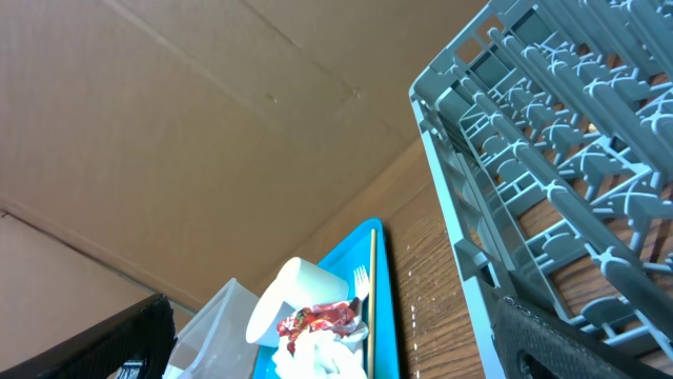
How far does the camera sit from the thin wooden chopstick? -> 46.3 cm
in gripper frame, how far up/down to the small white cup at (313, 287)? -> down: 23.9 cm
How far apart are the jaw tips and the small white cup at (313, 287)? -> 37.5 cm
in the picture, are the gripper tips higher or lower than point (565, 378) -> higher
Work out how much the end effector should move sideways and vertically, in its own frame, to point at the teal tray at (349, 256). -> right: 2.3 cm, down: 24.9 cm
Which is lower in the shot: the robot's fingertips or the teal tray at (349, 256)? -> the robot's fingertips
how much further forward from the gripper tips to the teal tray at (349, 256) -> 37.2 cm
